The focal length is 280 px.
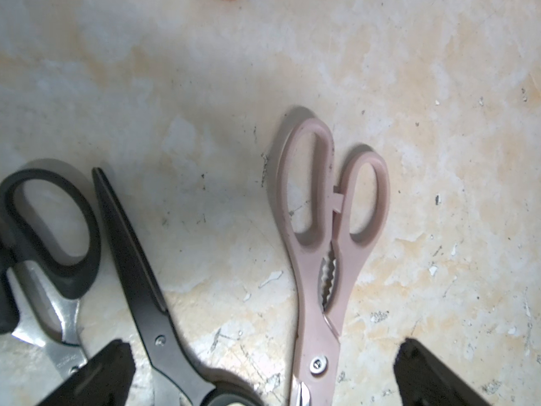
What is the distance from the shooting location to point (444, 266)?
19.9 cm

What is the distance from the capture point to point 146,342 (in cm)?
12.5

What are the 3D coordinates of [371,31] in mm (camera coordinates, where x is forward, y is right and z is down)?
(166, 61, -98)

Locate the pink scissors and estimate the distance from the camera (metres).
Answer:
[319,245], 0.152 metres

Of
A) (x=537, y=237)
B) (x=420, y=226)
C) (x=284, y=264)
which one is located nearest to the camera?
(x=284, y=264)

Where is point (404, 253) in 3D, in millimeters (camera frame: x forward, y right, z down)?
(185, 89, 31)

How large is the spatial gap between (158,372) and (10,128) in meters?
0.11

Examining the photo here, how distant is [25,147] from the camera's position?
0.361ft

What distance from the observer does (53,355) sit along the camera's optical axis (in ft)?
0.38

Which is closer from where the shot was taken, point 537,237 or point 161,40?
point 161,40

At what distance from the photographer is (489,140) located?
210 millimetres

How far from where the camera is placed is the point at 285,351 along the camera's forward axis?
15.7cm

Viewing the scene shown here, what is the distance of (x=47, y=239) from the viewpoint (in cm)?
11.5

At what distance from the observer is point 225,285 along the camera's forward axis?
14.3 cm

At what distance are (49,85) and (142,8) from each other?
0.05 m

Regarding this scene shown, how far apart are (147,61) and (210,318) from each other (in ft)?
0.38

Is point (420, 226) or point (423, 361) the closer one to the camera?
point (423, 361)

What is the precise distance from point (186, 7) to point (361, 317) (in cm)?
18.6
